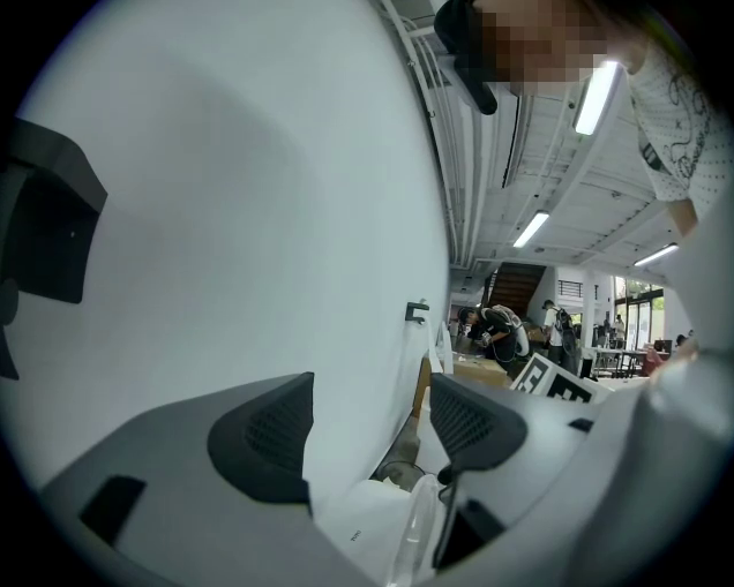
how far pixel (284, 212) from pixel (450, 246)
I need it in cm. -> Close to 373 cm.
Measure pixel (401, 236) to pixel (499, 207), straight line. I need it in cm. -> Somewhere around 258 cm.
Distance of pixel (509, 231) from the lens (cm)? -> The depth is 259 cm.
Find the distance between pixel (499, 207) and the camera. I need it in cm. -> 212 cm, roughly.
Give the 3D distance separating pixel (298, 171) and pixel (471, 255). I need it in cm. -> 391 cm
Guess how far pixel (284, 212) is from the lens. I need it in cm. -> 24 cm from the camera.
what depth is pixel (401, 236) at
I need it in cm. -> I'd say 71 cm.
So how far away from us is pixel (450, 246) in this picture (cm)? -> 336 cm, roughly.
